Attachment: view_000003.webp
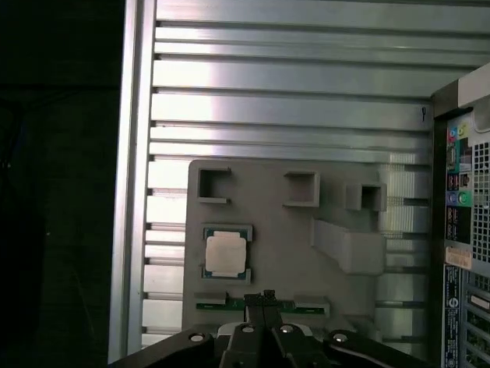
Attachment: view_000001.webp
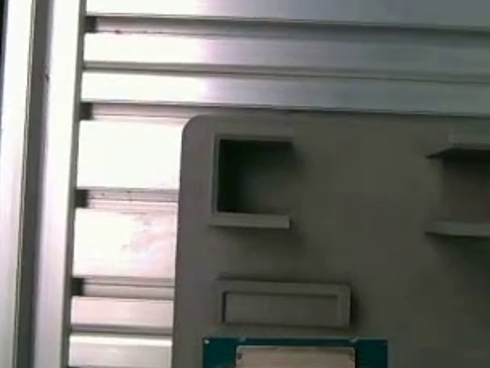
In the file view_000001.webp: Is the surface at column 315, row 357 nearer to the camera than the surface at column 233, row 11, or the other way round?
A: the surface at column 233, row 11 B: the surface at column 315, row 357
B
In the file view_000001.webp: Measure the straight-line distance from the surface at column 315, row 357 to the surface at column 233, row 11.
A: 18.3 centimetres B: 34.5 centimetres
A
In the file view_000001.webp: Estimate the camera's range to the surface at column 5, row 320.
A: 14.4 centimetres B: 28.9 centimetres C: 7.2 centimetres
B
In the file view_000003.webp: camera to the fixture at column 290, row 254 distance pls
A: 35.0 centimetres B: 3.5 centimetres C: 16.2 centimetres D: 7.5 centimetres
A
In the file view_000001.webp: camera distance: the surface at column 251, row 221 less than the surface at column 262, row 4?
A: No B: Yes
B
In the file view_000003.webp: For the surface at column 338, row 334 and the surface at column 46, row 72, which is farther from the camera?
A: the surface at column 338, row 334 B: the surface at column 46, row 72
B
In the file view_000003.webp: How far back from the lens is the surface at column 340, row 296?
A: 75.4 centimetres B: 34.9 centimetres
B
